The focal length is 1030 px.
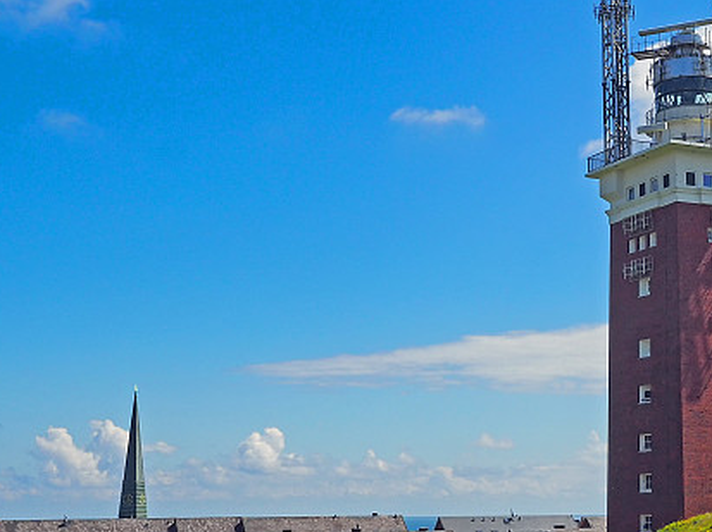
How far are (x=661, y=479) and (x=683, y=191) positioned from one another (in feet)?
47.8

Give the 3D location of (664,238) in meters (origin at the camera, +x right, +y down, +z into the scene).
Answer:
(15.73, -1.42, 51.59)

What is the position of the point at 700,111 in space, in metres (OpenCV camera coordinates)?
(18.57, -8.38, 54.58)

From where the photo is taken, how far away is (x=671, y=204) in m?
51.5

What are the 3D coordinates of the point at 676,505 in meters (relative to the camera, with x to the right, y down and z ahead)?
(15.53, 11.61, 48.50)

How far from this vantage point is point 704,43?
2242 inches

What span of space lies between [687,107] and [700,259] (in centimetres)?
914

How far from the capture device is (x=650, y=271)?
171 ft

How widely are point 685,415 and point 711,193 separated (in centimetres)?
1166

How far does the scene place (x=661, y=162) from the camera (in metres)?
52.6

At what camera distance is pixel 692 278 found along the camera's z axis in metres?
50.6

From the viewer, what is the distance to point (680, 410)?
4915 cm

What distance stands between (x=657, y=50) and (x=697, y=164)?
8907 millimetres

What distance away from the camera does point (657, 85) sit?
57.1m

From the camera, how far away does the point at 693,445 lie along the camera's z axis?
48836mm

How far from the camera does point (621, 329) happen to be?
5369 cm
